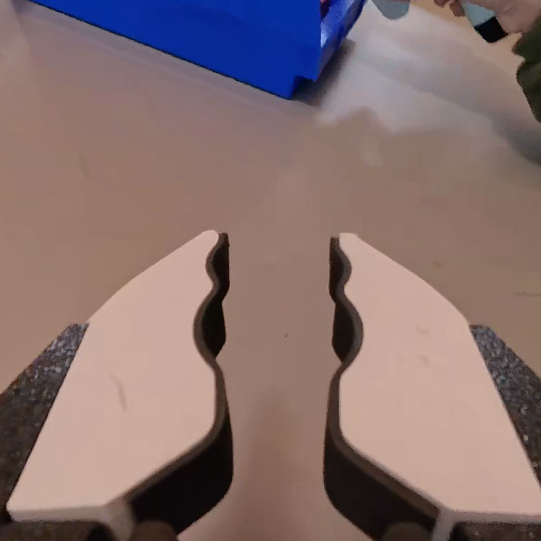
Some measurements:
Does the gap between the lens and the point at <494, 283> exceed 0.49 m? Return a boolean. False
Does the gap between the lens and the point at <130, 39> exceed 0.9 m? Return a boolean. False
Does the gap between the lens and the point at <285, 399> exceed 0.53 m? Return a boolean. False
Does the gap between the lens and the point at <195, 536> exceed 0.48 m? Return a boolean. False
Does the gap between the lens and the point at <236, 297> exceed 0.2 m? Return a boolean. True
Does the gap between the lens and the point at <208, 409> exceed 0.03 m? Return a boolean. True
